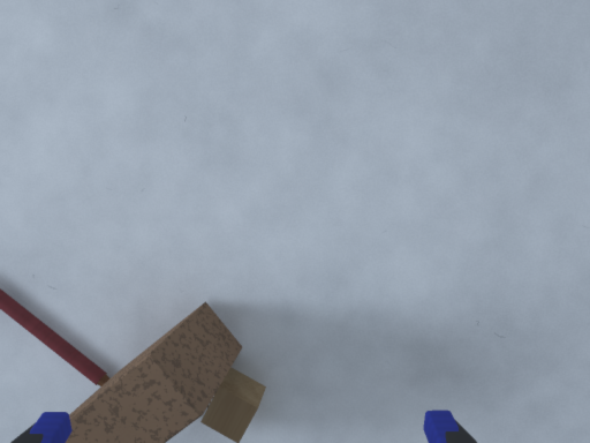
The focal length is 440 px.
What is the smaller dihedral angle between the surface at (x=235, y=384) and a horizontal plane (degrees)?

90

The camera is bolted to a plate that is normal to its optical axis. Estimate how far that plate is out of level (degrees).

10

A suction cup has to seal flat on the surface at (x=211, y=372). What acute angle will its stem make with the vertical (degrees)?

90

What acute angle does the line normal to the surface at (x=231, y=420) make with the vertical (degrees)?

0

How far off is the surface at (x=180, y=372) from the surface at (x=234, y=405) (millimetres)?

54

